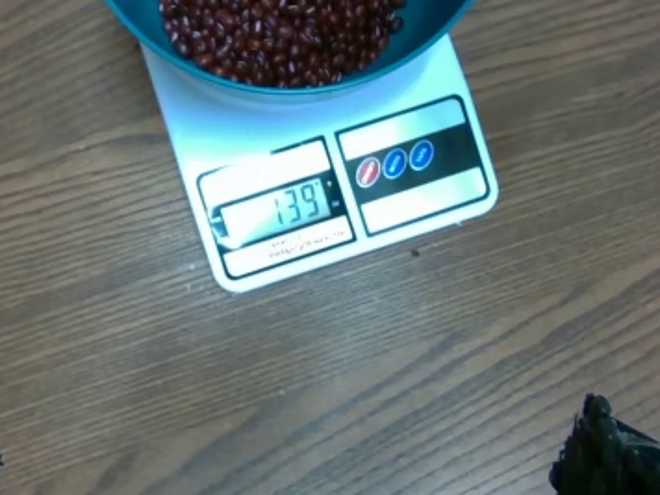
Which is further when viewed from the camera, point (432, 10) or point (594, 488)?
point (432, 10)

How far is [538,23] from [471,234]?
0.125 meters

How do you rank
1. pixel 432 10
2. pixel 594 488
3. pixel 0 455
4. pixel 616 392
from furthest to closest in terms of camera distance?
pixel 616 392
pixel 0 455
pixel 432 10
pixel 594 488

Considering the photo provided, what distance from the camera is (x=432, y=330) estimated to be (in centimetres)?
32.2

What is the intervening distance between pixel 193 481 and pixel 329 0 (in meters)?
0.244

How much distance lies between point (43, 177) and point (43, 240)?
0.034m

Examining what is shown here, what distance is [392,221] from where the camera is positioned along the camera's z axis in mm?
308

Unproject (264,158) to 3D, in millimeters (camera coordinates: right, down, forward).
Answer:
(-33, -45, 299)

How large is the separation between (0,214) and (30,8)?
0.115 m

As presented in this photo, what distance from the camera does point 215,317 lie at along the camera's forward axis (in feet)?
1.025

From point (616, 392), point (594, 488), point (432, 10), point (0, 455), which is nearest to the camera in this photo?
point (594, 488)

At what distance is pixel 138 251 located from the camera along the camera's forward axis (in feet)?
1.021

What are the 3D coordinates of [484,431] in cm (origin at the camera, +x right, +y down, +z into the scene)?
(8.0, 9.5, 32.0)

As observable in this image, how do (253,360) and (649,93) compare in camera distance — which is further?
(649,93)

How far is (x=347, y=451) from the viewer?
1.029 feet

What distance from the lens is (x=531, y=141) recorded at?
13.14 inches

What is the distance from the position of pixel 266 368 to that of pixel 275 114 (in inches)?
5.12

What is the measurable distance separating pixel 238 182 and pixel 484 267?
13.8 cm

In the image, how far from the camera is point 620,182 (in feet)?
1.105

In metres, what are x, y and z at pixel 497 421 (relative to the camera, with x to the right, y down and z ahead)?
(0.086, 0.090, 0.321)

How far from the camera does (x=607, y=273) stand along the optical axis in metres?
0.332

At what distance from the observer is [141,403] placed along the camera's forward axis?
306 millimetres

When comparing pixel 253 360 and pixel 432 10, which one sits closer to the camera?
pixel 432 10
